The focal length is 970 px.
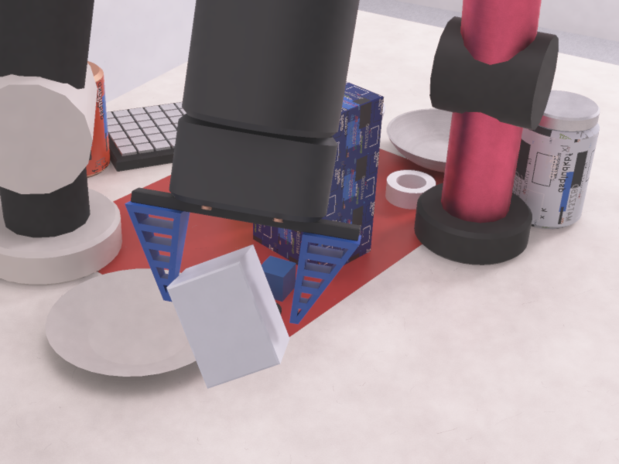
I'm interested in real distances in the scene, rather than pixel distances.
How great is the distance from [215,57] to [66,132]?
40.4cm

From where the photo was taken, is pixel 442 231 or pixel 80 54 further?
pixel 442 231

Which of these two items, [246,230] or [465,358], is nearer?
[465,358]

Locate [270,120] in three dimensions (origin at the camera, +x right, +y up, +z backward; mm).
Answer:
(-17, 49, -420)

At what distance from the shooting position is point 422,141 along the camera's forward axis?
1.130 m

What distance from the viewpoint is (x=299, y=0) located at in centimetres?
41.2

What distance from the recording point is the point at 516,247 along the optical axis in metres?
0.916

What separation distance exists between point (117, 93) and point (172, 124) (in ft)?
1.326

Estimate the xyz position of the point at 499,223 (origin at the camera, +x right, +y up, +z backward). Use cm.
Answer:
(17.9, 0.8, -91.3)

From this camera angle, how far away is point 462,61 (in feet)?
2.750

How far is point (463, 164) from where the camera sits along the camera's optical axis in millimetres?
891

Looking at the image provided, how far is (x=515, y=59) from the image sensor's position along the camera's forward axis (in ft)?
2.703

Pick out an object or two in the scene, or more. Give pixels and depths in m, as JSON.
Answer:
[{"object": "plate", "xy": [118, 326], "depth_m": 0.803}, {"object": "block", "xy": [230, 316], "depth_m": 0.451}, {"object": "jar", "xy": [558, 160], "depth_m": 0.933}]

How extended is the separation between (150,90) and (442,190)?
0.455 meters

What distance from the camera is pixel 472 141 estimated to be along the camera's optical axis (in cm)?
87.5

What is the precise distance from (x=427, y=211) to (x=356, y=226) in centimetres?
47.7

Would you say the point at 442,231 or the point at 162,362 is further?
the point at 442,231

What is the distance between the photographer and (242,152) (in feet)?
1.449
